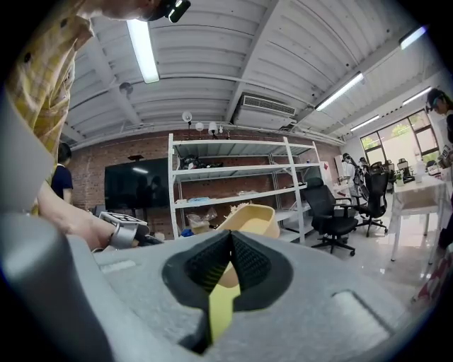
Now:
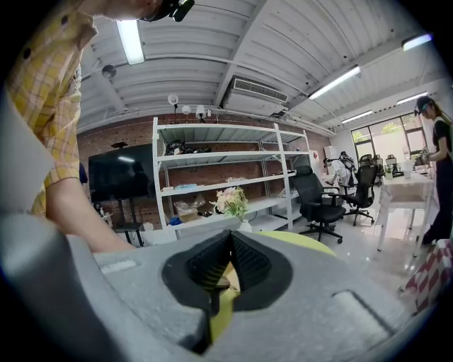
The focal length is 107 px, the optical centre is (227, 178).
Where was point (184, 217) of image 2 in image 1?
[196, 229]
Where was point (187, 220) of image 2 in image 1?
[199, 232]
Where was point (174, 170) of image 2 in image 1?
[187, 183]
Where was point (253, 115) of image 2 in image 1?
[263, 129]
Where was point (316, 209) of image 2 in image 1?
[328, 222]
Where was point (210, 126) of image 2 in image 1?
[222, 142]
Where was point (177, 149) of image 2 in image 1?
[191, 164]
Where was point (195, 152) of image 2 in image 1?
[208, 167]
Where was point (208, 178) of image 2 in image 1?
[220, 192]
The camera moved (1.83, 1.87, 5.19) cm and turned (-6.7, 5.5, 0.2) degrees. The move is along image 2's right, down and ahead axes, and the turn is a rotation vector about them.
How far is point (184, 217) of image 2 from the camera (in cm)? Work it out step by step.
Same point in image 1: (196, 229)
Lens distortion: small
Without the rotation = (196, 229) rotated by (6.7, -5.5, -0.2) degrees = (186, 216)
Disparity in x = 186 − 184 = 2 px, too small to triangulate
Depth by eye ≈ 126.7 cm
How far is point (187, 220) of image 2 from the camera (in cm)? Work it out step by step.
Same point in image 1: (199, 232)
Lens distortion: small
Without the rotation = (199, 232) rotated by (6.7, -5.5, -0.2) degrees = (190, 219)
Disparity in x = 190 − 187 = 3 px, too small to triangulate
Depth by eye ≈ 132.6 cm
